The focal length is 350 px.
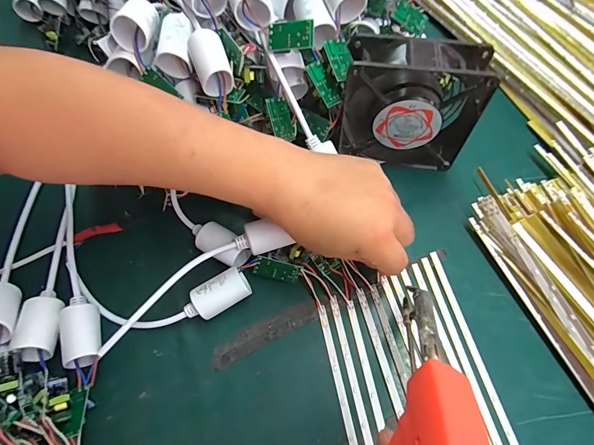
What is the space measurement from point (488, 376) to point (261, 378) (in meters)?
0.181

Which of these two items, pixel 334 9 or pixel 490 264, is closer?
pixel 334 9

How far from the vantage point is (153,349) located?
0.291 m

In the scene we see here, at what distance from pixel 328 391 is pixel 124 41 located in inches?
12.76

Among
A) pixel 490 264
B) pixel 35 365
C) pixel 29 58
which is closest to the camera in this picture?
pixel 29 58

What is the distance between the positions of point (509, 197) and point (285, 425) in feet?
0.974

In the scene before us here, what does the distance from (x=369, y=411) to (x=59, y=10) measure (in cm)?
56.3

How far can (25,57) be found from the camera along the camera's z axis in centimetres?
24.3

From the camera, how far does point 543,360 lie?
0.277 metres

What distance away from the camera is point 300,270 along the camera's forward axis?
303mm

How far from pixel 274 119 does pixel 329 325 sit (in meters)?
0.184

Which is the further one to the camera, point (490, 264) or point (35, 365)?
point (490, 264)

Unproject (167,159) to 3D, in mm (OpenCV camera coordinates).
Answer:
(-83, -40, 235)

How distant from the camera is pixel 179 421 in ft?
0.873

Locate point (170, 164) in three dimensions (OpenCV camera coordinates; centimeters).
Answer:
(-8.2, -3.7, 23.7)

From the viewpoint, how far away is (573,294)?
0.265 m

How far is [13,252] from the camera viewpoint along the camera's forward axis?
1.087 ft

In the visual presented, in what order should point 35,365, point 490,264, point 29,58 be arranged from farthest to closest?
point 490,264, point 35,365, point 29,58

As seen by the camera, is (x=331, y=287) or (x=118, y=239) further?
(x=118, y=239)

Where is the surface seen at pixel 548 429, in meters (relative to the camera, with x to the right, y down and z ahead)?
(0.192, 0.158, 0.252)

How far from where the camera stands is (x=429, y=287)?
1.012 ft

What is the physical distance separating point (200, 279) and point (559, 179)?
1.203 feet

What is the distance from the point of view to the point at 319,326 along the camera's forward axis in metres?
0.291
